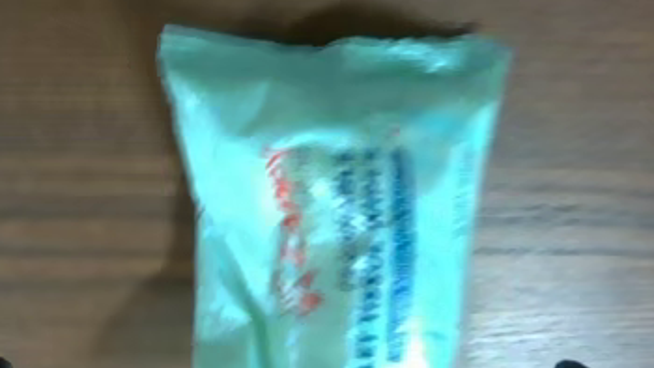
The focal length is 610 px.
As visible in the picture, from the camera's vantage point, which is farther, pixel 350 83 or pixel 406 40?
pixel 406 40

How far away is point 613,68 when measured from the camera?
0.581 feet

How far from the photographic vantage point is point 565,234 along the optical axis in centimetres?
19.2

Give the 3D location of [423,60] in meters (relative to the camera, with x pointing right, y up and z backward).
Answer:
(0.023, 0.030, -0.147)

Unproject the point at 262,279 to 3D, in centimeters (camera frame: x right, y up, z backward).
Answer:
(-1.5, -2.2, -14.1)

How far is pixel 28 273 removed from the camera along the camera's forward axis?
0.158 m

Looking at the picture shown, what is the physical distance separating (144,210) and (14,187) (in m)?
0.034

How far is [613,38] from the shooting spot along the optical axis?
17.4cm

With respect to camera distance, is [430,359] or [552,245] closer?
[430,359]

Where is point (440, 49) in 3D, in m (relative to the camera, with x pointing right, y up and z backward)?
(0.027, 0.033, -0.149)

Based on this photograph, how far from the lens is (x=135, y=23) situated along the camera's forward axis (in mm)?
145

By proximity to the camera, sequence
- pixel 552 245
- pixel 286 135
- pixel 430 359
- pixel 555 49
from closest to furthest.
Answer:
pixel 286 135, pixel 430 359, pixel 555 49, pixel 552 245

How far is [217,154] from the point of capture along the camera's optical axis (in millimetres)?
133

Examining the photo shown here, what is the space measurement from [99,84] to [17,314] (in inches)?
2.71

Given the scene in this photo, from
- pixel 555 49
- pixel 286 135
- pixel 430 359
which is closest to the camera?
pixel 286 135

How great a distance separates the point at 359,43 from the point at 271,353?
0.077 m

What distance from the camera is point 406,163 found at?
136 millimetres

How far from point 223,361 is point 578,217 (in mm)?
115

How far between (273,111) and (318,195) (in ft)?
0.068

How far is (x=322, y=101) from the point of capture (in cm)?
13.3

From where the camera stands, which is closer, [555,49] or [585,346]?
[555,49]

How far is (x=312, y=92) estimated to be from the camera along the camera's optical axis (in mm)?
134
